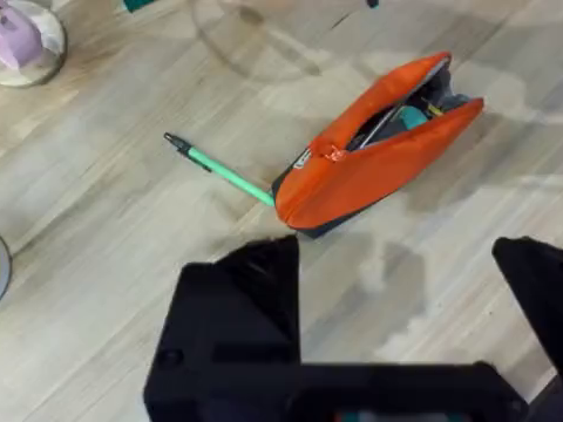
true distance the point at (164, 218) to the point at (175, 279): 2.6 in
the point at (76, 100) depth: 19.2 in
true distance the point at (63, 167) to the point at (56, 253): 3.7 in
